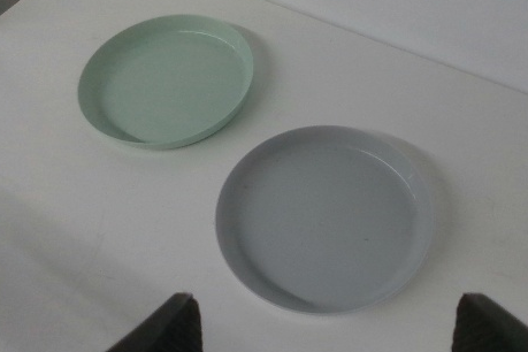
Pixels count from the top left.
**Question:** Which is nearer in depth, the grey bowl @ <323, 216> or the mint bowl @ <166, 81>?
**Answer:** grey bowl

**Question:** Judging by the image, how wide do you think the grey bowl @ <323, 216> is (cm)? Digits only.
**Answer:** 18.4

